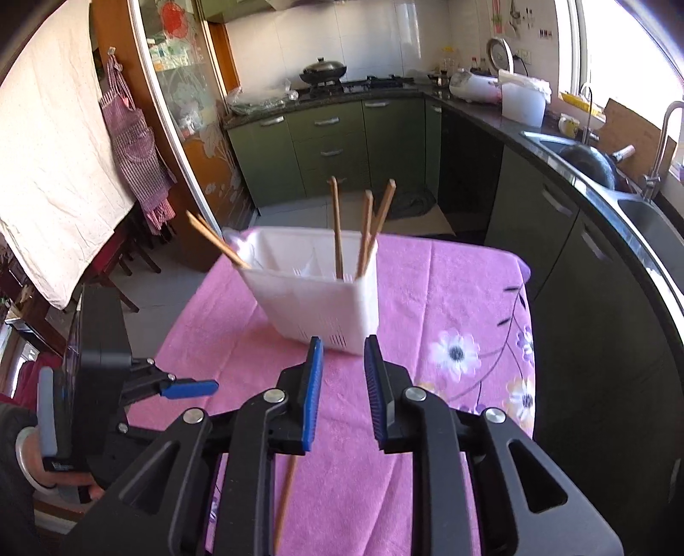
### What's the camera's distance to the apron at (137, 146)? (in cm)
Somewhere near 82.2 centimeters.

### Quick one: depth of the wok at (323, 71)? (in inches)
I'd estimate 49.5 inches.

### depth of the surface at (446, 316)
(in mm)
Estimated at 354 millimeters.

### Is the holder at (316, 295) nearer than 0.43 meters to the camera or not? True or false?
true

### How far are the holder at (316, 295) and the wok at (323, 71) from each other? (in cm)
Straight line: 167.7 centimeters.

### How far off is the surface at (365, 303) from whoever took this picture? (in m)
About 0.244 meters.

